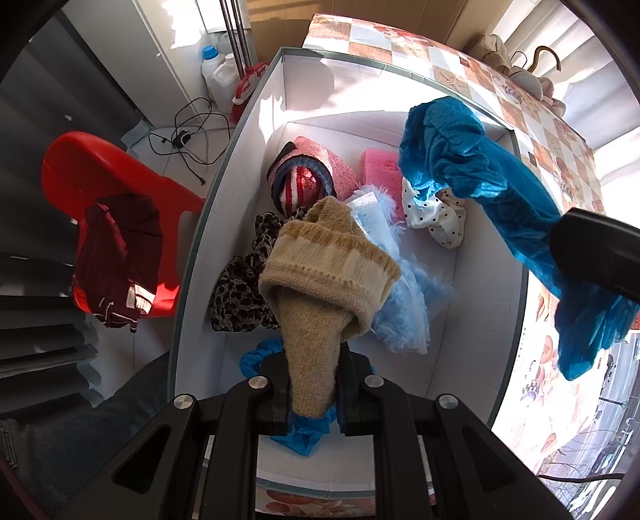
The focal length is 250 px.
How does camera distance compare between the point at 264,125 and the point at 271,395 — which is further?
the point at 264,125

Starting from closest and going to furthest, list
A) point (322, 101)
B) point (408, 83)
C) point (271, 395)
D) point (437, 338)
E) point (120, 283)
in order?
1. point (271, 395)
2. point (408, 83)
3. point (322, 101)
4. point (437, 338)
5. point (120, 283)

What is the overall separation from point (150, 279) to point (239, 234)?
0.389 meters

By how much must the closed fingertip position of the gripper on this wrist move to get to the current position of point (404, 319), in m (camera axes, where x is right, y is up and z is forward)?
(0.066, 0.001, 0.036)

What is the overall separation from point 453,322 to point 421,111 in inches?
7.32

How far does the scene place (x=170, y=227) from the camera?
19.49 inches

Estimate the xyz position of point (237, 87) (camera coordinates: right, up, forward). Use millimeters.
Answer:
(-266, 640, 641)

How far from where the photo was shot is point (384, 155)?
0.200 m

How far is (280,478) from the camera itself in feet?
0.358

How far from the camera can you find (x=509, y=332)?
0.123 meters

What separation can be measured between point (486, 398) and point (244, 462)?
163 millimetres

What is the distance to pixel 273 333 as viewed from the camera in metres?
0.197

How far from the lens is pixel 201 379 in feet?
0.477

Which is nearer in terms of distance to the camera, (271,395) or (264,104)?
(271,395)

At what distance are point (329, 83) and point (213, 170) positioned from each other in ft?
2.509

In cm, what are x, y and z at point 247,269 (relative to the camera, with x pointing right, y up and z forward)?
(-4.6, 0.2, 16.4)

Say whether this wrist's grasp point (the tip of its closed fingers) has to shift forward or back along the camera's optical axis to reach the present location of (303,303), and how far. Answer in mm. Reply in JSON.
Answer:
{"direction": "back", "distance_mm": 52}

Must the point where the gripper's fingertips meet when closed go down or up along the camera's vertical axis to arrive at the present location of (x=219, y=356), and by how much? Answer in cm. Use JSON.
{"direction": "down", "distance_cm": 3.3}

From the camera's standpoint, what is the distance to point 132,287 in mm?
414

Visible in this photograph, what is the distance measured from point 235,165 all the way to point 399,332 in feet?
0.516

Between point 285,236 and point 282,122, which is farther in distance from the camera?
point 282,122

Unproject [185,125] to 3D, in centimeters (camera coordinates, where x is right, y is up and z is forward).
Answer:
(-52.4, 60.3, 76.7)

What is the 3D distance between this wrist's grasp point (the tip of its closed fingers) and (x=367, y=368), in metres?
0.049

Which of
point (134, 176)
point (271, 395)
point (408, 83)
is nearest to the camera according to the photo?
point (271, 395)

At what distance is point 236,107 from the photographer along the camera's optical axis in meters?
0.614

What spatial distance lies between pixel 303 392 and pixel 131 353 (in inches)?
39.76

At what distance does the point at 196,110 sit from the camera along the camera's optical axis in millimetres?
715
